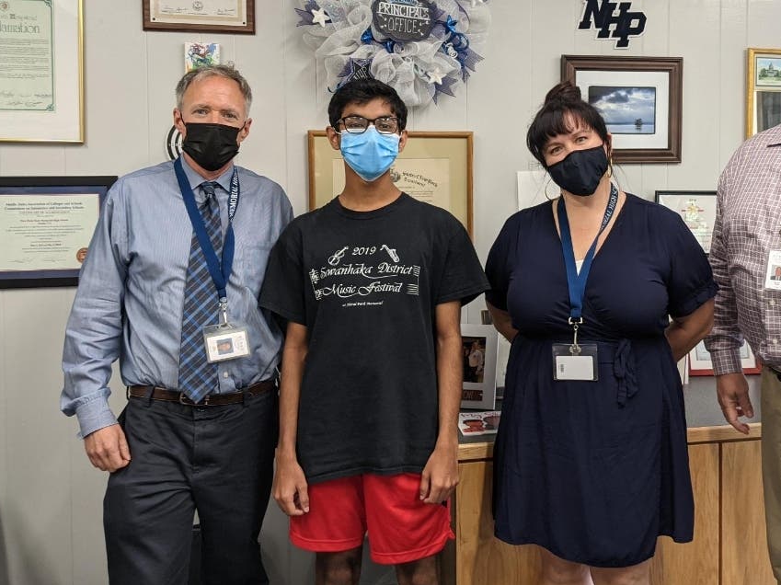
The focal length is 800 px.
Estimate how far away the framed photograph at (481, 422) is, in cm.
225.6
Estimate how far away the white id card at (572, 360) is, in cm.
173.0
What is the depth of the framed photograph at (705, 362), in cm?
269.9
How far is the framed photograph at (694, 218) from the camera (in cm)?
272.9
